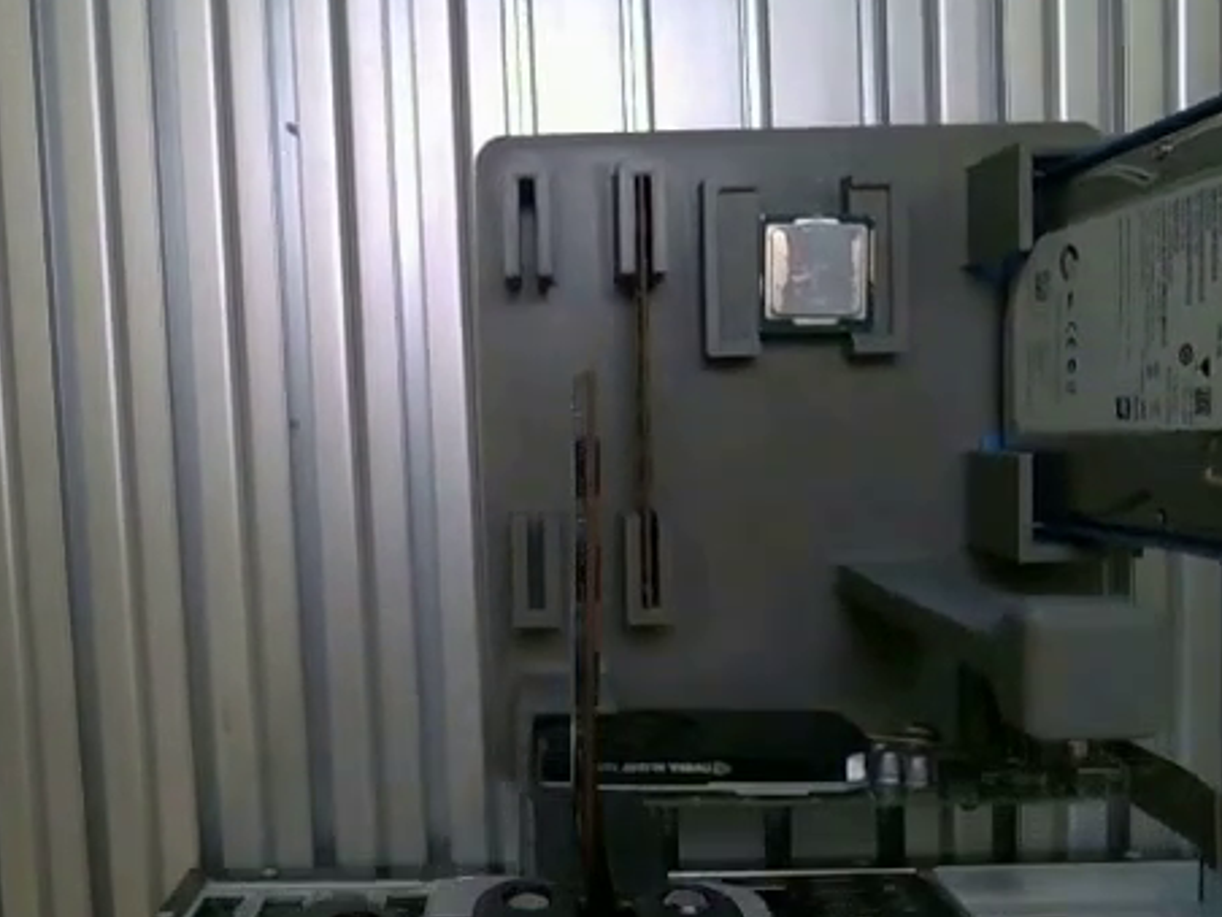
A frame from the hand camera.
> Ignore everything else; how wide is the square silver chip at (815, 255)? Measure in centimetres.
Something like 3 cm.
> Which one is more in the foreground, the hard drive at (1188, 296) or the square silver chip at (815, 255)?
I'd say the hard drive.
